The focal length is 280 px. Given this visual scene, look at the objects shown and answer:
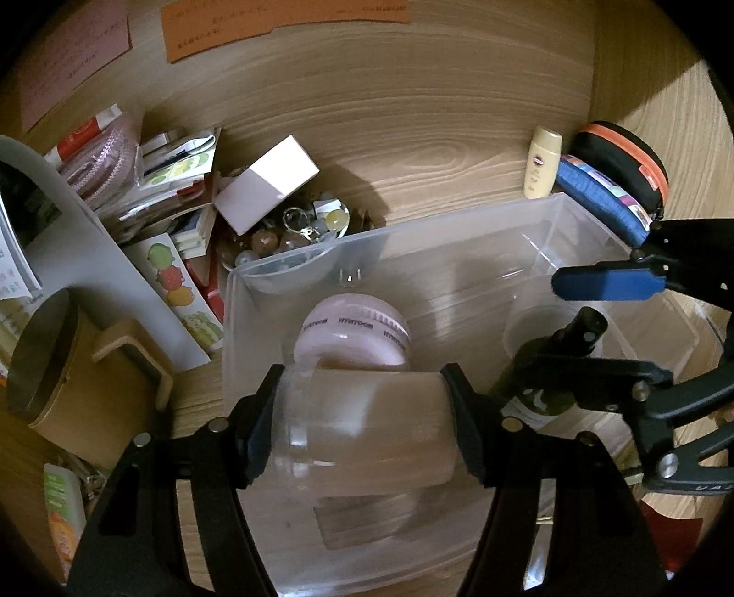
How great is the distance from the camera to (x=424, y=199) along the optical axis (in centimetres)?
30.3

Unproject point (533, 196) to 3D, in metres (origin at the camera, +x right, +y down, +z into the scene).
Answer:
(0.221, -0.133, 0.308)

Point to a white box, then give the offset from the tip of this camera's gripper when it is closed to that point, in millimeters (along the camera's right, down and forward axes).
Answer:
(266, 183), offset (-66, -110, 38)

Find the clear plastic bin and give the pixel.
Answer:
(458, 229)

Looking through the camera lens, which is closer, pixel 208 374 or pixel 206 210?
pixel 206 210

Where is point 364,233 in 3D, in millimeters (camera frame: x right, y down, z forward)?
(-1, -36, 160)

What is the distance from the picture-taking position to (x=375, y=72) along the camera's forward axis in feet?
0.627

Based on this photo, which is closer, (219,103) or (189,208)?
(189,208)

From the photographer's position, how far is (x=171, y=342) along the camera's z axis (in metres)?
0.165

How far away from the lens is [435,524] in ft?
0.371

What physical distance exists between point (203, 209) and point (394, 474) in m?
0.180

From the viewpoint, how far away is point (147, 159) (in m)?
0.124

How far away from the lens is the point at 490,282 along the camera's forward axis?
224 mm

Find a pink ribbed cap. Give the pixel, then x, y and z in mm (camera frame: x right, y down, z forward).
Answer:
(355, 332), at (-5, 16, 126)

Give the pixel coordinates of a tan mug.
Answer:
(60,367)

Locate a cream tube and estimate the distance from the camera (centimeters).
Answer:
(543, 160), 26.6 centimeters

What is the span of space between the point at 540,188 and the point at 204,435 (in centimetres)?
39.8

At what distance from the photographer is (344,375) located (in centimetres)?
9.8

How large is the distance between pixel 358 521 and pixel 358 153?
0.946 feet

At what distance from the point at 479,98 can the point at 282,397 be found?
324 millimetres

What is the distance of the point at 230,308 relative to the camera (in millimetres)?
132
